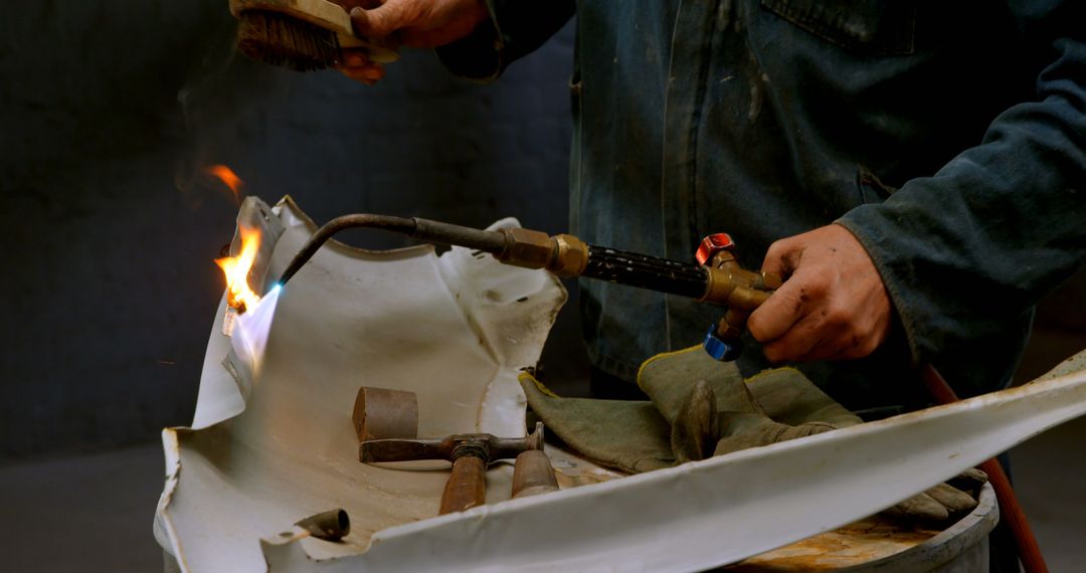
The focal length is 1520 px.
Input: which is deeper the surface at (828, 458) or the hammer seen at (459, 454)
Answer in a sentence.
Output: In terms of distance to the camera, between the surface at (828, 458) and the hammer seen at (459, 454) the larger belongs to the hammer seen at (459, 454).
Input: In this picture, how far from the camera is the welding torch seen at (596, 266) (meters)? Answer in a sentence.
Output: Looking through the camera, the welding torch seen at (596, 266) is about 1.22 meters away.
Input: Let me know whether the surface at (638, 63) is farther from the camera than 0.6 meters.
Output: yes
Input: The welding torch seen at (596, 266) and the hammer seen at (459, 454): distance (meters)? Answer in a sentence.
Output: The actual distance between the welding torch seen at (596, 266) and the hammer seen at (459, 454) is close to 0.19 meters.
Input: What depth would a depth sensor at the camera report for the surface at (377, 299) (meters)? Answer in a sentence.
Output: The surface at (377, 299) lies at roughly 1.53 meters from the camera.
